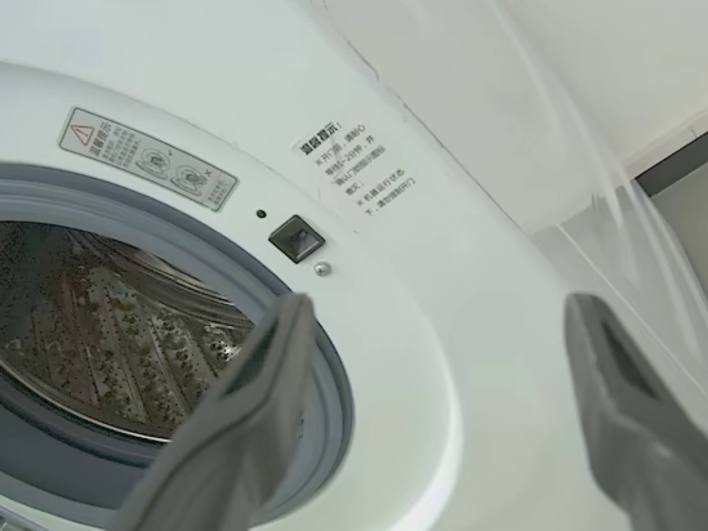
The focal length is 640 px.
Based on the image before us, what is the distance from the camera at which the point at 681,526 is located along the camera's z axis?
0.066 m

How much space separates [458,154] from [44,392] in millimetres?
476

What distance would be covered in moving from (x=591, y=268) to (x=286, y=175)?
18.7 centimetres

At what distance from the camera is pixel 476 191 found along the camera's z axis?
11.35 inches

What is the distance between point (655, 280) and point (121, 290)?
66.1cm

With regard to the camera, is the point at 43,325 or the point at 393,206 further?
the point at 43,325

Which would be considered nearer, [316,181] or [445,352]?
[316,181]

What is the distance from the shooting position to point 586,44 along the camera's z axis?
824 millimetres

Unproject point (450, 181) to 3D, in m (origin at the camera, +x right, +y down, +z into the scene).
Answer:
(0.044, -0.038, 0.286)

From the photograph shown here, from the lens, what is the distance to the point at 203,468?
0.079 meters

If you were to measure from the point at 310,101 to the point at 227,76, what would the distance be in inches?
1.37

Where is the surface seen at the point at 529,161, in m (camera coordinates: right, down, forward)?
(0.111, -0.066, 0.392)

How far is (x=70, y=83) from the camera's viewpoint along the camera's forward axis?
30.6 centimetres

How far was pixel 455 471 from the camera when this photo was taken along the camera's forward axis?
411 millimetres

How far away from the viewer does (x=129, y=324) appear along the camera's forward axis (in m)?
0.846

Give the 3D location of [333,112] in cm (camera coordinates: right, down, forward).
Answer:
(-0.8, -6.5, 27.5)

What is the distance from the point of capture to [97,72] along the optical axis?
0.280m

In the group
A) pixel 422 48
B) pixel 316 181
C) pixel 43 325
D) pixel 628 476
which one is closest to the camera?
pixel 628 476

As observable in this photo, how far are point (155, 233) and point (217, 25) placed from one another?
13.1cm

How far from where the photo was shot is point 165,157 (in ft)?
1.061

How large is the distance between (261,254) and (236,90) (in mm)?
103

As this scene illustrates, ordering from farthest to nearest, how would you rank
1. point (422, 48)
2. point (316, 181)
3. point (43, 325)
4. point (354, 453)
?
point (43, 325), point (354, 453), point (422, 48), point (316, 181)

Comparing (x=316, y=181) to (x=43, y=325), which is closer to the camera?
(x=316, y=181)
